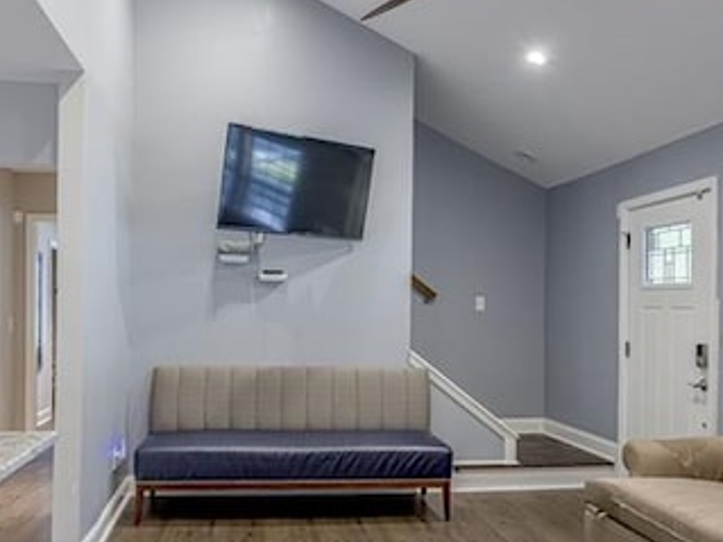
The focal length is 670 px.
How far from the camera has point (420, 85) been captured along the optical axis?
547cm

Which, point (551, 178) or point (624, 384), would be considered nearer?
point (624, 384)

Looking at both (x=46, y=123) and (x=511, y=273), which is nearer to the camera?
(x=46, y=123)

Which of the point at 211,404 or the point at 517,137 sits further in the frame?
the point at 517,137

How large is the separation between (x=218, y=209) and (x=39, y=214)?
105 inches

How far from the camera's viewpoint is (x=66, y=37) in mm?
2906

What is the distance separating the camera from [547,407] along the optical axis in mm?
6383

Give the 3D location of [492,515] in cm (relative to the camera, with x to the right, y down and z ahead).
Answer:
(82, 155, 413)

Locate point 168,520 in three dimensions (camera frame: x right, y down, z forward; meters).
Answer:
(-1.16, 1.50, 3.88)

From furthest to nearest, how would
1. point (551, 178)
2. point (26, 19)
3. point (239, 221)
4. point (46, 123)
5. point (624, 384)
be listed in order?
1. point (551, 178)
2. point (624, 384)
3. point (239, 221)
4. point (46, 123)
5. point (26, 19)

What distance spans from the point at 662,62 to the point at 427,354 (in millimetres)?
3177

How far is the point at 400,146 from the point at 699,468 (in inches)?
113

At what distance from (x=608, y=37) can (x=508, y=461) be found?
2.89 meters

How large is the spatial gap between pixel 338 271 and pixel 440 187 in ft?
6.52

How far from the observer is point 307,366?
15.2 ft

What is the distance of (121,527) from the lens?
372cm

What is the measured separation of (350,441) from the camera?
414 cm

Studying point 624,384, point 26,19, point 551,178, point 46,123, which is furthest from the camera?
point 551,178

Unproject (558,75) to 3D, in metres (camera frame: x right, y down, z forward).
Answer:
(1.30, -1.28, 4.57)

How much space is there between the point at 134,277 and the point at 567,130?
3.41m

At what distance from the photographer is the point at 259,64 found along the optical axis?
479cm

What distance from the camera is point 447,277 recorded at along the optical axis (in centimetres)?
634

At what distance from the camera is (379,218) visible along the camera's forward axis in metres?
4.87
